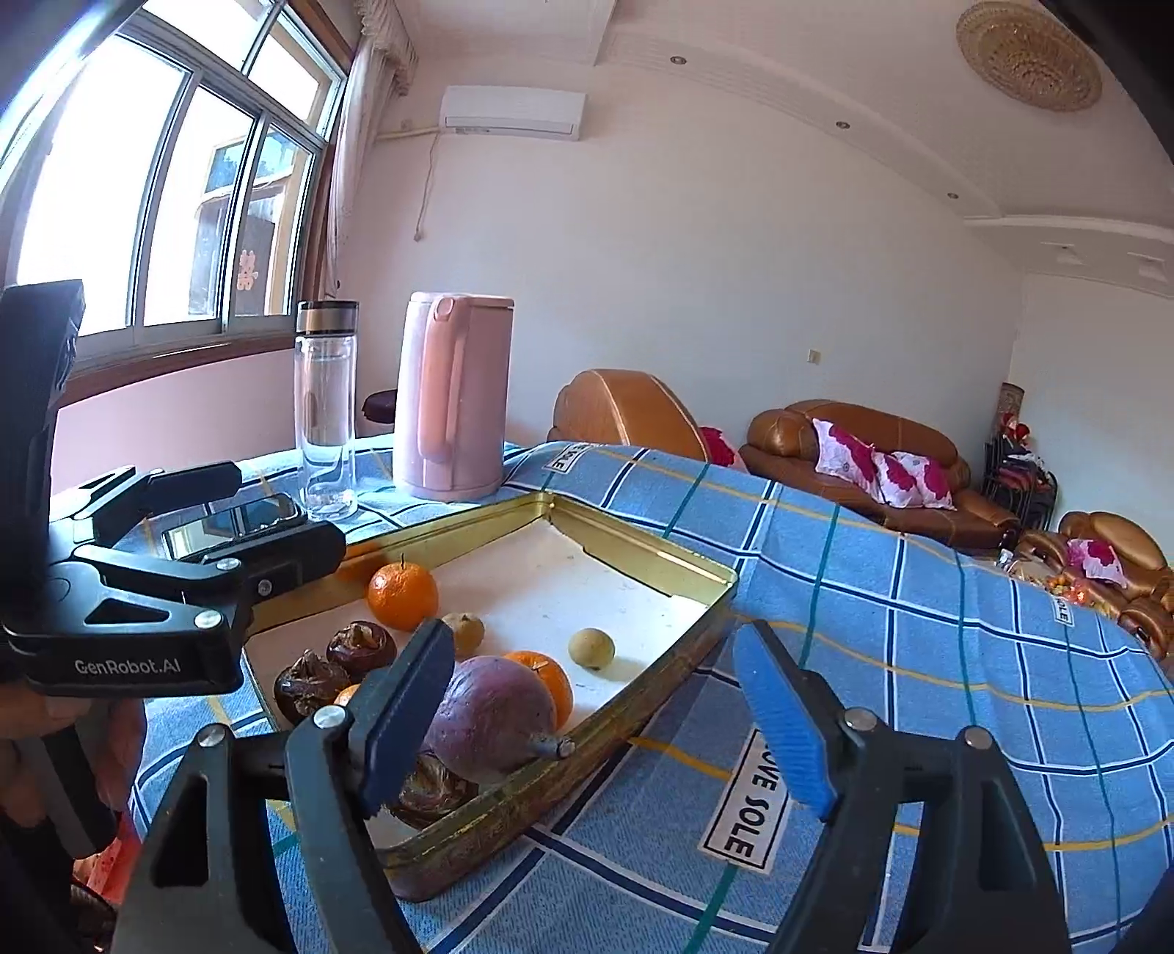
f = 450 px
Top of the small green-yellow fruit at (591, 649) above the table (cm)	2.1
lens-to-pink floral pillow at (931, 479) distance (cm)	228.9
